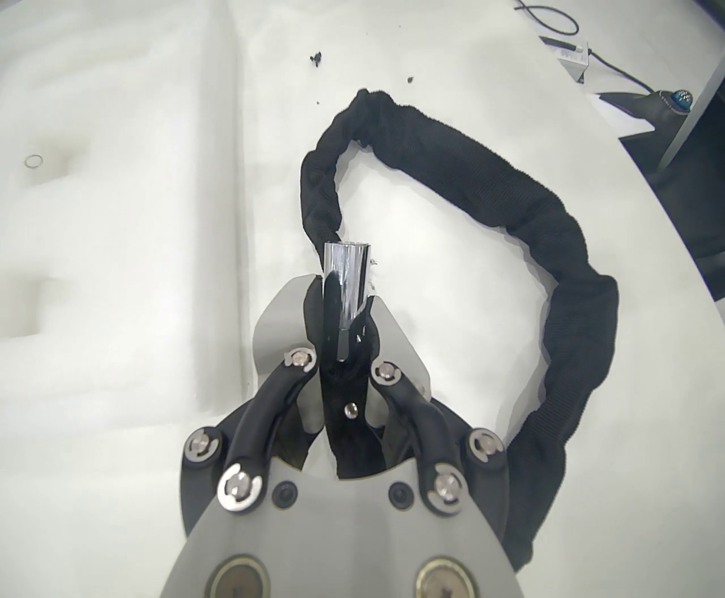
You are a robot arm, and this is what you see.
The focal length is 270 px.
Identify the one closer to the camera: the chromed lock barrel seen at (346, 277) or the surface at (618, 248). Answer: the chromed lock barrel seen at (346, 277)
Quick one: how much further out is the surface at (296, 110) than the surface at (194, 585)? Answer: 14.9 centimeters
Give me the depth of the surface at (341, 283). Answer: 11.7 centimeters
Measure how far the surface at (618, 248) and the chromed lock barrel seen at (346, 277) are from each other. Answer: 17.1 centimeters
Please compute the straight-line distance between the surface at (636, 445) and the surface at (194, 585). Answer: 19.6 centimeters
Judge whether the surface at (567, 293) lies more than 30 centimeters away from the camera. (yes/no) Answer: no
